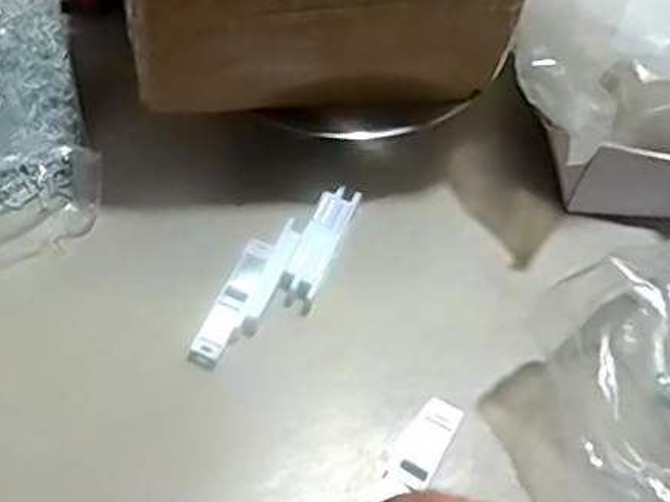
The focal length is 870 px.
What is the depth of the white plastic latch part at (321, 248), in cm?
61.6
